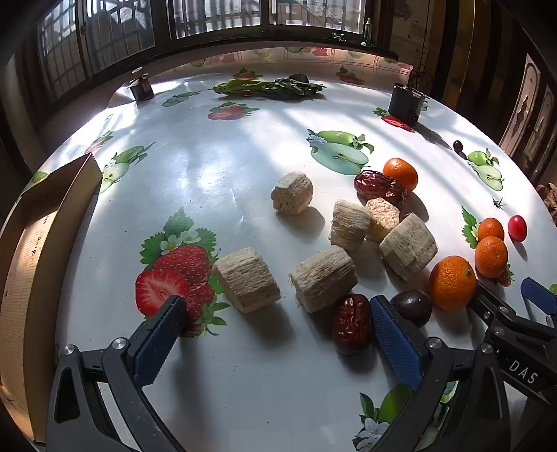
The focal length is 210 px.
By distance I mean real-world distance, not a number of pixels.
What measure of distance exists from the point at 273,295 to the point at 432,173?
0.222 m

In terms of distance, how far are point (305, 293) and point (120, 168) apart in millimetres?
250

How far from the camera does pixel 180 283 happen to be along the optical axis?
4.68 inches

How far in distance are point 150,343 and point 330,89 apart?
0.471 metres

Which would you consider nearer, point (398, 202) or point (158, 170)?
point (398, 202)

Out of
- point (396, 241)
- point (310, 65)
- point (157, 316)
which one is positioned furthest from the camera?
point (310, 65)

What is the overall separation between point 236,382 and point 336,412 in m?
0.052

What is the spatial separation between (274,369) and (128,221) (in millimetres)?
157

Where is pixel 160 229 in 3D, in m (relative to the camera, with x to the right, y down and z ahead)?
(-0.087, -0.003, 0.142)

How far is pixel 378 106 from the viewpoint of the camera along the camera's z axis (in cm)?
31.0

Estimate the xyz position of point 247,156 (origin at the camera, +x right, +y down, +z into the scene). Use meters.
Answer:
(-0.028, -0.073, 0.192)

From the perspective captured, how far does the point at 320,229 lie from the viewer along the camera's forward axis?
142 millimetres

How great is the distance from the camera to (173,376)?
85 mm

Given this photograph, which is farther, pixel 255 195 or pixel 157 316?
pixel 255 195

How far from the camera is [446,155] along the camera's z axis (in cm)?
22.1

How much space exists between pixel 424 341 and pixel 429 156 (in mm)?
249

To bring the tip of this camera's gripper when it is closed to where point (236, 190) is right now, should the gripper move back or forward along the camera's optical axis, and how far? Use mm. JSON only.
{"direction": "forward", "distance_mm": 34}

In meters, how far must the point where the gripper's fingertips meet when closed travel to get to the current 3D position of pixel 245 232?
0.043

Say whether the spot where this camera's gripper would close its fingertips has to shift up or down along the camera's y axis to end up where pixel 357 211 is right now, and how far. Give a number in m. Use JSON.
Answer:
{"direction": "up", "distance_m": 0.048}

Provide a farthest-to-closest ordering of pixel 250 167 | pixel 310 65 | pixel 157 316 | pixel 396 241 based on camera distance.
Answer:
pixel 310 65
pixel 250 167
pixel 396 241
pixel 157 316

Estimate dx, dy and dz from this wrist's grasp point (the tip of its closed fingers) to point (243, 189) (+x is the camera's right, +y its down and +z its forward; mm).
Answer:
(-26, -70, 35)

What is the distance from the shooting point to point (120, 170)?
19.5 centimetres

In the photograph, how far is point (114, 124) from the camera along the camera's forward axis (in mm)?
314

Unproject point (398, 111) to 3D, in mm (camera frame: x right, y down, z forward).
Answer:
(201, -206, 272)

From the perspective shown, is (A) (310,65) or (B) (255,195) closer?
(B) (255,195)

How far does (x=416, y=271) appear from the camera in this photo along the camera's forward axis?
101 mm

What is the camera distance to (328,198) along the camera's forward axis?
160mm
